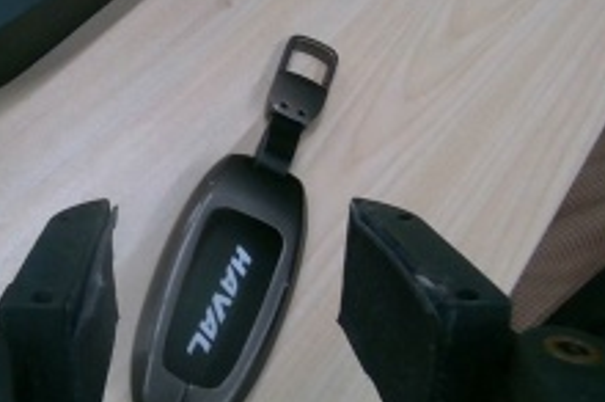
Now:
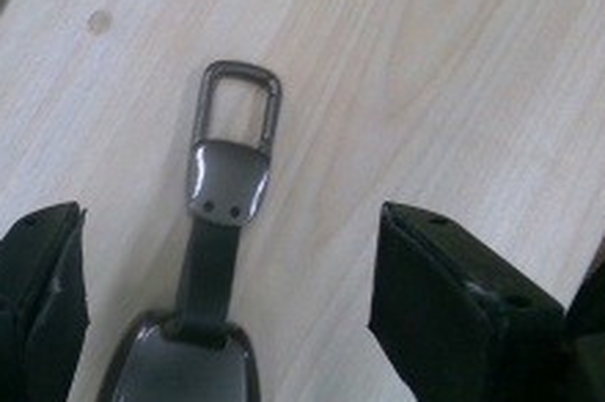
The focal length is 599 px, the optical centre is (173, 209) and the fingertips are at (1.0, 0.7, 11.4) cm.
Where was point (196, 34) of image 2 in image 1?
[285, 23]
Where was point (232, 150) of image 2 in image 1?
[303, 81]
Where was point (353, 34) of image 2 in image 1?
[386, 47]
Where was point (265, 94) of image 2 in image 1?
[325, 66]
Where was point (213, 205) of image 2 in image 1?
[286, 105]
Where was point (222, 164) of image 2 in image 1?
[296, 86]
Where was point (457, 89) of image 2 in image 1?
[453, 95]
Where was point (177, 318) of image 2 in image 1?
[254, 159]
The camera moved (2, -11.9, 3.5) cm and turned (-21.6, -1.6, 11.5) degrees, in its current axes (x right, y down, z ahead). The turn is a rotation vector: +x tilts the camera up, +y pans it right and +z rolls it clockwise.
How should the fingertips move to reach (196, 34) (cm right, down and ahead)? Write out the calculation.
Match in image 1: (285, 23)
Lens distortion: small
Corrected for the turn = (285, 23) rotated by (21.6, 1.6, -11.5) degrees = (256, -302)
Shift in y = -302 - 34 = -336 px
Pixels from centre = -302 - 209 = -511 px
Depth = (focal length * move down - pixels from centre * move ahead) / shift = (599 * (-11.9) - (-511) * 3.5) / (-336) = (-7128.1 - (-1788.5)) / (-336) = -5339.6 / (-336) = 15.9 cm
Right of the camera = (x - centre x) * depth / focal length = (196 - 173) * 15.9 / 599 = 0.6 cm
Down from the camera = (y - centre y) * depth / focal length = (34 - 209) * 15.9 / 599 = -4.6 cm
Offset = (right, down, depth) - fingertips = (0.6, -4.6, 15.9) - (1.0, 0.7, 11.4) = (-0.4, -5.3, 4.5) cm
Between the fingers? no
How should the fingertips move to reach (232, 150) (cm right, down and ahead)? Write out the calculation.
Match in image 1: (303, 81)
Lens distortion: small
Corrected for the turn = (303, 81) rotated by (21.6, 1.6, -11.5) degrees = (287, -223)
Shift in y = -223 - 150 = -373 px
Pixels from centre = -223 - 209 = -432 px
Depth = (focal length * move down - pixels from centre * move ahead) / shift = (599 * (-11.9) - (-432) * 3.5) / (-373) = (-7128.1 - (-1512)) / (-373) = -5616.1 / (-373) = 15.1 cm
Right of the camera = (x - centre x) * depth / focal length = (232 - 173) * 15.1 / 599 = 1.5 cm
Down from the camera = (y - centre y) * depth / focal length = (150 - 209) * 15.1 / 599 = -1.5 cm
Offset = (right, down, depth) - fingertips = (1.5, -1.5, 15.1) - (1.0, 0.7, 11.4) = (0.5, -2.2, 3.7) cm
Between the fingers? no
